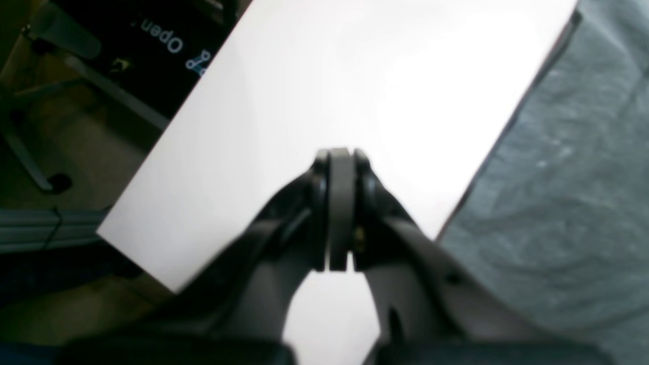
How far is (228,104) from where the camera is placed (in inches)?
10.08

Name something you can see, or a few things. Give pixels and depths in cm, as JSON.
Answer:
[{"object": "shirt", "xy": [577, 203], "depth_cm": 19.8}, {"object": "floor", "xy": [38, 150], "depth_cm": 115.1}]

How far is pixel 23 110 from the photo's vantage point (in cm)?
118.8

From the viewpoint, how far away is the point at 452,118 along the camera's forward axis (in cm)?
22.2

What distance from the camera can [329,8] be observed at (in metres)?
0.257

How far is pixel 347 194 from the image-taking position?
9.6cm

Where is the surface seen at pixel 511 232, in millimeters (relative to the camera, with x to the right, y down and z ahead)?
(132, 35, 201)

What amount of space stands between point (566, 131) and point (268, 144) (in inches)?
8.95

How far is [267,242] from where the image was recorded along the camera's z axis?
75 millimetres

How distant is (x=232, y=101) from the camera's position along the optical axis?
0.840ft

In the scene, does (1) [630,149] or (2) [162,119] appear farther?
(2) [162,119]

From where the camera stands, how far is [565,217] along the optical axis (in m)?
0.197

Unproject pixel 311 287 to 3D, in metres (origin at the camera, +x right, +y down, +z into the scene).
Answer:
(-0.009, 0.078, 0.218)

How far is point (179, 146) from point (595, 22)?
0.351 m

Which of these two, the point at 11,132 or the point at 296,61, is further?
the point at 11,132

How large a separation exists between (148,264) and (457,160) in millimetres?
258

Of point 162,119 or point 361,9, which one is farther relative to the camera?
point 162,119

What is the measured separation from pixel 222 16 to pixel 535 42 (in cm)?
63.4
